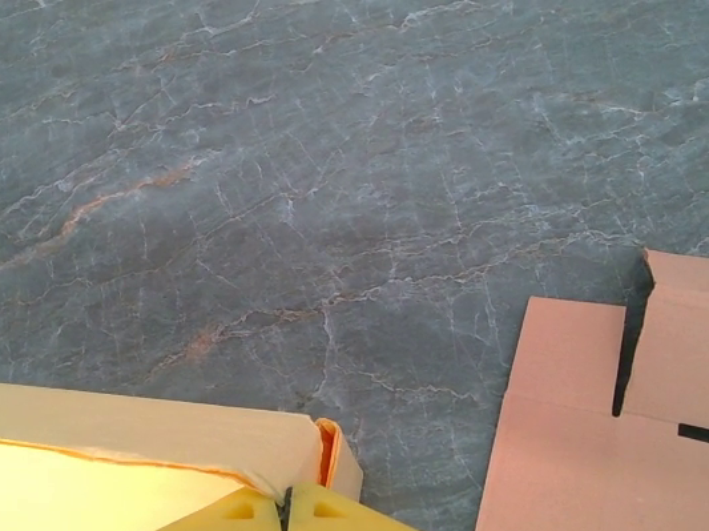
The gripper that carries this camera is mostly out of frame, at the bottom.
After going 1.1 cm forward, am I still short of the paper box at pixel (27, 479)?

Yes.

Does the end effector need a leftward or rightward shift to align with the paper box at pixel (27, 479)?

Left.

